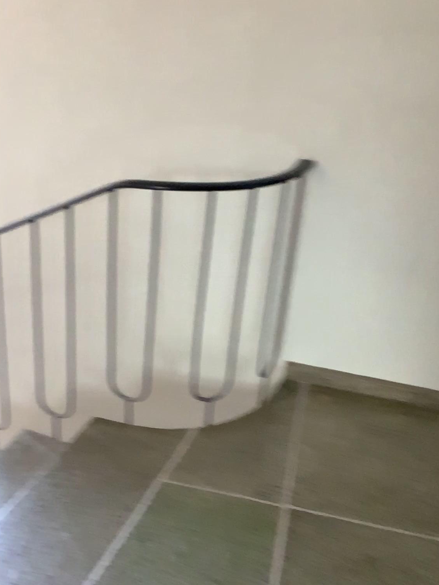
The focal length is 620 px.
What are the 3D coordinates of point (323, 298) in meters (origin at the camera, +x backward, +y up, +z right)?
(-2.42, -0.02, 0.41)

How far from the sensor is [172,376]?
2735 millimetres

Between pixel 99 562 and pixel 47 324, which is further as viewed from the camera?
pixel 47 324

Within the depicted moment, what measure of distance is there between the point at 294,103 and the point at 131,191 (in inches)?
25.3

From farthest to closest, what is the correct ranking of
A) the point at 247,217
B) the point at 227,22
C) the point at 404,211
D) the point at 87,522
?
the point at 247,217 → the point at 404,211 → the point at 227,22 → the point at 87,522

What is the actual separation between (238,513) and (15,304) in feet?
4.58

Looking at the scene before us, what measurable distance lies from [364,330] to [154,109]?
116cm

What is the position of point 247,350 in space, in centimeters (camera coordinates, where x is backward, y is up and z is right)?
(-258, -24, 12)

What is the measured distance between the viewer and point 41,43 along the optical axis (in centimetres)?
222

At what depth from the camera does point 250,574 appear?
174 centimetres

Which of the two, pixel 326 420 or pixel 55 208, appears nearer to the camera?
pixel 55 208

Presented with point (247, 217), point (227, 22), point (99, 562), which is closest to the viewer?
point (99, 562)

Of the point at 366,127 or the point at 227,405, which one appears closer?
the point at 366,127

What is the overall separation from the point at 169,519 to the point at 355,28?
64.5 inches

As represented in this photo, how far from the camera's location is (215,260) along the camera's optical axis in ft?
8.02

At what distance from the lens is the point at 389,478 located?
6.91 ft

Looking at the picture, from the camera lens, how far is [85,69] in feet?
7.29

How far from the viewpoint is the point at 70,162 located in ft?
7.89

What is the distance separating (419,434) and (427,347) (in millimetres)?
335

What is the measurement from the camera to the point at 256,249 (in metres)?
2.38

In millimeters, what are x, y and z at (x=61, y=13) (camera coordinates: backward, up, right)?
(-2154, 972, -550)

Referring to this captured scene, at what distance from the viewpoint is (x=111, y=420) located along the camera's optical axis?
246 cm

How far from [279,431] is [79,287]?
102 cm
